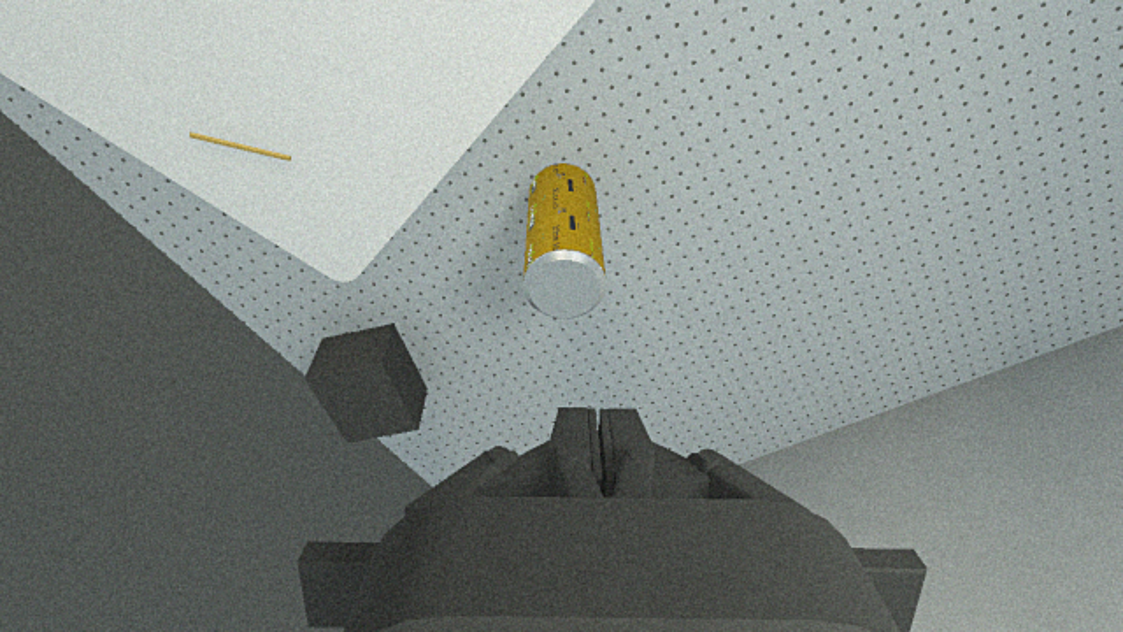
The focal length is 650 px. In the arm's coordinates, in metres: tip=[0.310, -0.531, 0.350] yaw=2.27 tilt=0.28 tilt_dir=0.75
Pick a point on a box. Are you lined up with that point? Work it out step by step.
Box: at (367, 383)
Going straight down, the gripper lands at: (569, 45)
Gap right in the picture ~ -0.170 m
Gap up in the picture ~ -0.267 m
Picture right, in the arm's axes = (cos(yaw), sin(yaw)) = (cos(2.27), sin(2.27)) = (-0.644, 0.765)
Picture up, in the arm's axes = (-sin(yaw), cos(yaw)) = (-0.765, -0.644)
Move = gap right * picture right + gap up * picture up = -0.170 * (-0.644, 0.765) + (-0.267) * (-0.765, -0.644) = (0.314, 0.042) m
New position = tip + move = (0.310, -0.531) + (0.314, 0.042) = (0.624, -0.489) m
Length of the move = sqrt(0.314**2 + 0.042**2) = 0.317 m
Lined up (within 0.02 m)? 0.317 >= 0.02, so no
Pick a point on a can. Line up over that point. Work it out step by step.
Can: at (564, 243)
Going straight down, the gripper lands at: (569, 45)
Gap right in the picture ~ -0.004 m
Gap up in the picture ~ -0.086 m
Picture right, in the arm's axes = (cos(yaw), sin(yaw)) = (cos(2.27), sin(2.27)) = (-0.644, 0.765)
Picture up, in the arm's axes = (-sin(yaw), cos(yaw)) = (-0.765, -0.644)
Move = gap right * picture right + gap up * picture up = -0.004 * (-0.644, 0.765) + (-0.086) * (-0.765, -0.644) = (0.068, 0.052) m
New position = tip + move = (0.310, -0.531) + (0.068, 0.052) = (0.378, -0.479) m
Length of the move = sqrt(0.068**2 + 0.052**2) = 0.086 m
Lined up before moving (within 0.02 m)? 0.086 >= 0.02, so no
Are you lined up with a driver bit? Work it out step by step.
Driver bit: at (241, 146)
Going straight down, the gripper lands at: (569, 45)
Gap right in the picture ~ -0.243 m
Gap up in the picture ~ -0.074 m
Picture right, in the arm's axes = (cos(yaw), sin(yaw)) = (cos(2.27), sin(2.27)) = (-0.644, 0.765)
Picture up, in the arm's axes = (-sin(yaw), cos(yaw)) = (-0.765, -0.644)
Move = gap right * picture right + gap up * picture up = -0.243 * (-0.644, 0.765) + (-0.074) * (-0.765, -0.644) = (0.213, -0.138) m
New position = tip + move = (0.310, -0.531) + (0.213, -0.138) = (0.523, -0.669) m
Length of the move = sqrt(0.213**2 + (-0.138)**2) = 0.254 m
Lined up (within 0.02 m)? 0.254 >= 0.02, so no
